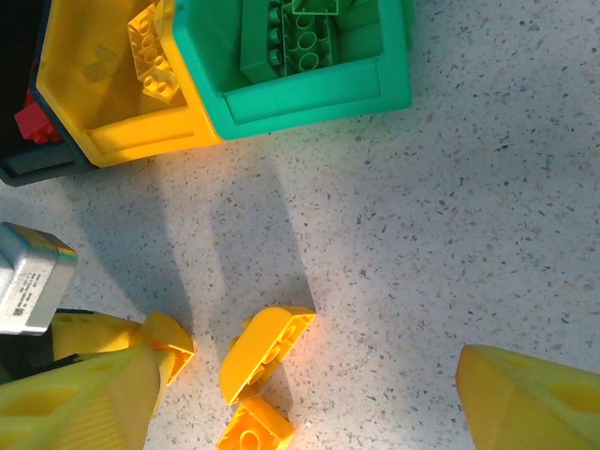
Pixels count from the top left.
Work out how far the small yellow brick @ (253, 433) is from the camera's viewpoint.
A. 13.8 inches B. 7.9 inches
B
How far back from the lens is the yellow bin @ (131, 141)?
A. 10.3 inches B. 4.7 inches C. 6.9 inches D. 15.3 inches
A
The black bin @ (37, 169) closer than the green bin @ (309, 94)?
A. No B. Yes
A
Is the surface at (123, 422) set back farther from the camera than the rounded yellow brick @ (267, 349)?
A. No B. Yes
A
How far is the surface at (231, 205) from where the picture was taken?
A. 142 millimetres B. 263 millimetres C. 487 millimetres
B
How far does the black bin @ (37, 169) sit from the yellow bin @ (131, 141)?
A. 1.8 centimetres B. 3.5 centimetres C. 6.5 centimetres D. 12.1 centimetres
D
